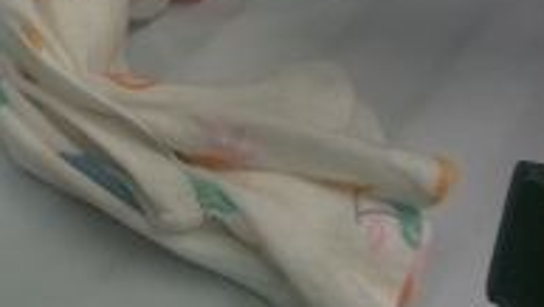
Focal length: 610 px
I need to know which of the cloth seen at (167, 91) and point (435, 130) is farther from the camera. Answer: point (435, 130)
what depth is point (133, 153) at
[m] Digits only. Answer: 0.149
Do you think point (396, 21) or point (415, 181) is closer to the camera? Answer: point (415, 181)
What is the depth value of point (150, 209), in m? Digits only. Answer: 0.147
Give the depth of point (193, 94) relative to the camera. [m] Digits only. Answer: 0.151
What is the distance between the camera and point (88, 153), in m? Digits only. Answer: 0.154
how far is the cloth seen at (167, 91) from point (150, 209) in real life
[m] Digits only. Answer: 0.030
